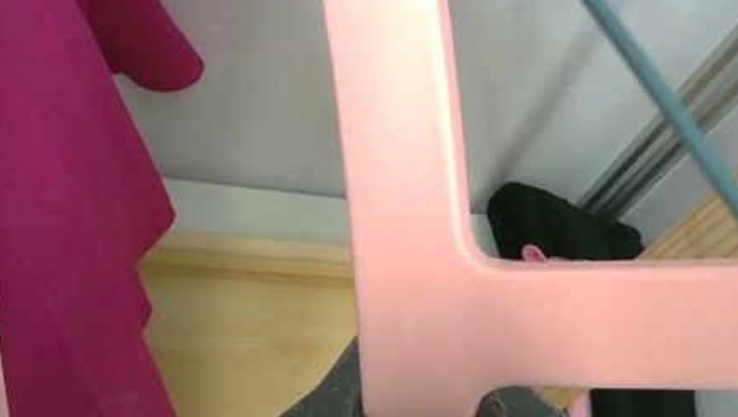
How do pixel column 276, row 144 and pixel column 306, row 407 compare, which is closer to the camera? Pixel column 306, row 407, I think.
How do pixel column 358, row 135 and pixel column 287, row 181 compare, which is closer to the camera? Pixel column 358, row 135, I think.
How do pixel column 524, row 135 and pixel column 294, row 56 compare, which is closer to the camera? Pixel column 294, row 56, I think.
How long would a straight line from pixel column 287, row 181 to pixel column 358, row 135 be? Roughly 56 cm.
Find the real distance, not the image one, between pixel column 294, row 56 and pixel column 524, row 135. My estimate is 21 cm.
does the camera sit more than 40 cm from pixel column 705, row 56 yes
